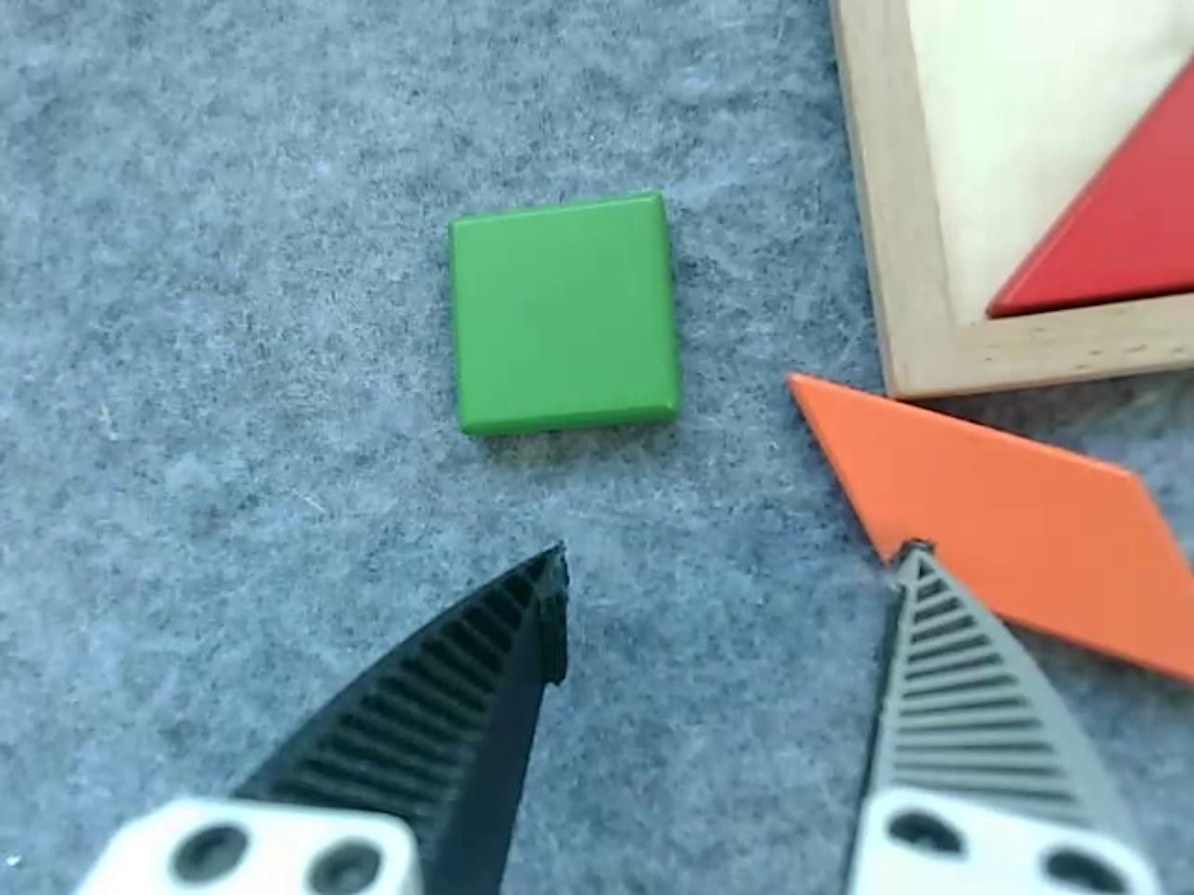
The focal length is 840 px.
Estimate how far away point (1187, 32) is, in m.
0.12
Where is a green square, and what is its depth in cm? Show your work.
Location: (564, 314)
Endpoints: (551, 205), (572, 428)
Size in pixels = sqrt((572 - 551)**2 + (428 - 205)**2) = 224 px
Real size ~ 3.5 cm
Distance = focal length * real size / size in pixels = 840 * 3.5 / 224 = 13.1 cm
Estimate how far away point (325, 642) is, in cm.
13.9
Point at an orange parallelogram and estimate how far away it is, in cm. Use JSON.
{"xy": [1017, 513], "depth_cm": 11.7}
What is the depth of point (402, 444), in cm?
14.0
